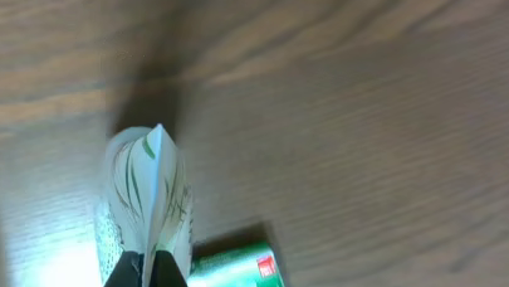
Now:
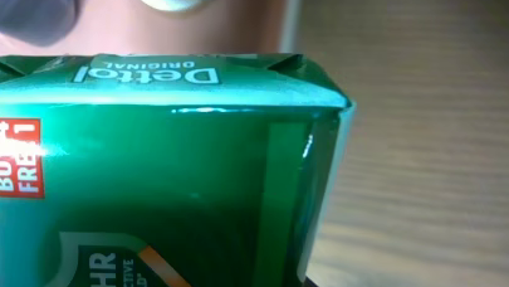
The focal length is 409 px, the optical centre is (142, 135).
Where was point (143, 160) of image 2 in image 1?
out of view
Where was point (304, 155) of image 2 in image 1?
moved
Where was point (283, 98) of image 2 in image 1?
out of view
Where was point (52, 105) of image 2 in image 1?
out of view
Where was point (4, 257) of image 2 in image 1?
moved
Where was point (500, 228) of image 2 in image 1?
out of view
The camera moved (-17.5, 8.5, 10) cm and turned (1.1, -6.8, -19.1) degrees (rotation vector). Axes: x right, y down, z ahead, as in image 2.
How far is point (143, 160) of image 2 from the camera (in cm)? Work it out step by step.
Match in image 1: out of view, so can't triangulate
Depth ≈ 5.3 cm
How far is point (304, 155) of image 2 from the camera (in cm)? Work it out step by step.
Match in image 1: it moved, so can't triangulate
Depth ≈ 5.2 cm
